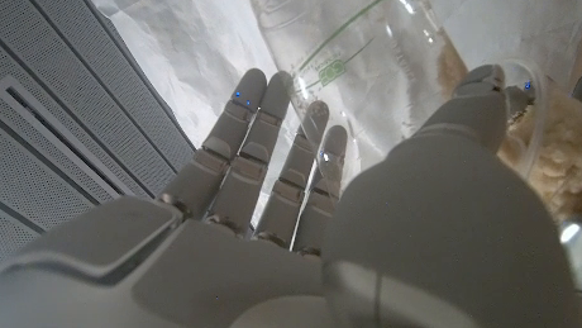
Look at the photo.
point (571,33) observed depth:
44 centimetres
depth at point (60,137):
111 centimetres
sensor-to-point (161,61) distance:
65 centimetres
